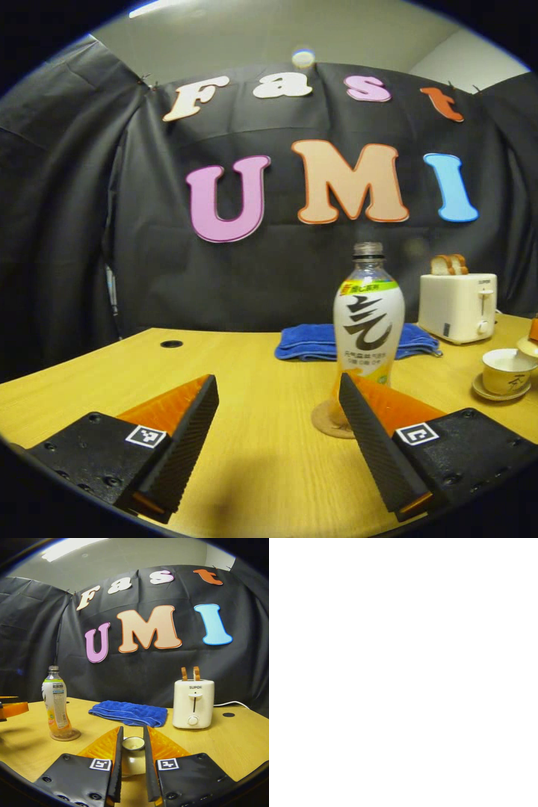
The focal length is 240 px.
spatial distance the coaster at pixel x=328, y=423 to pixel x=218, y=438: 117mm
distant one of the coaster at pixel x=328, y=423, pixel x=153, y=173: pixel x=153, y=173
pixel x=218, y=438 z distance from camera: 181mm
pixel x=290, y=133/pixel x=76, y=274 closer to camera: pixel x=76, y=274
